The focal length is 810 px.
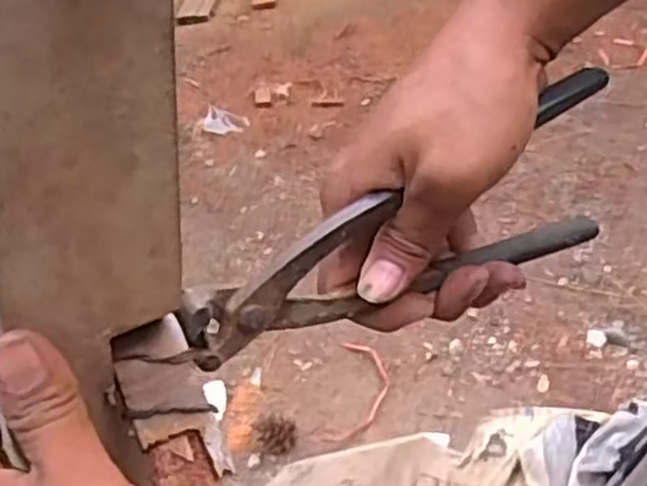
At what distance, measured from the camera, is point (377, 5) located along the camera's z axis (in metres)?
2.050

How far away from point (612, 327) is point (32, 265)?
103.1 cm

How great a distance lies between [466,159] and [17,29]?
17.5cm

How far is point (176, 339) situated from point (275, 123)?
1.402m

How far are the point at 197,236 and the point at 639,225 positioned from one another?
2.315 ft

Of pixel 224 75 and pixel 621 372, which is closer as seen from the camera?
pixel 621 372

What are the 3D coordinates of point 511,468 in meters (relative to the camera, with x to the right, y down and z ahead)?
(0.123, 0.148, 0.539)

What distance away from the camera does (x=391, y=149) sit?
1.044ft

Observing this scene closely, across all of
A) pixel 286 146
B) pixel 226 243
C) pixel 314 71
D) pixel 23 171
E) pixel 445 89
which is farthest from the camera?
pixel 314 71

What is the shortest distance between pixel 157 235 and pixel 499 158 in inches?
5.37

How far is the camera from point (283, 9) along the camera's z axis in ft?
6.892

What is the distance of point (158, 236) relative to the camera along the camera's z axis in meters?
0.251

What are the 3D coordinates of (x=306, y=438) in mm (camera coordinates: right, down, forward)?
(-22, 244, 1010)

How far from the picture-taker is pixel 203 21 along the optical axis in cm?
203.8

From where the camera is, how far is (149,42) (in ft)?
0.680

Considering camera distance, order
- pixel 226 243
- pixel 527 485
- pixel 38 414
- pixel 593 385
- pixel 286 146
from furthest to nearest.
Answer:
pixel 286 146 > pixel 226 243 > pixel 593 385 > pixel 527 485 > pixel 38 414

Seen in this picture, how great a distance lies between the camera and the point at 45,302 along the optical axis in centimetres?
23.8

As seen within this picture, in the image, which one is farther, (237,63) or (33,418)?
(237,63)

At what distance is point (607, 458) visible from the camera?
51.9cm

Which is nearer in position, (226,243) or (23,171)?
(23,171)

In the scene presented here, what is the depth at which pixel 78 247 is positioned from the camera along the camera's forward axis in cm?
23.4

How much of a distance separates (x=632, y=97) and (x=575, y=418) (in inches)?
48.49

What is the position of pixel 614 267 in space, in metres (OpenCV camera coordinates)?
(0.429, 0.036, 1.217)
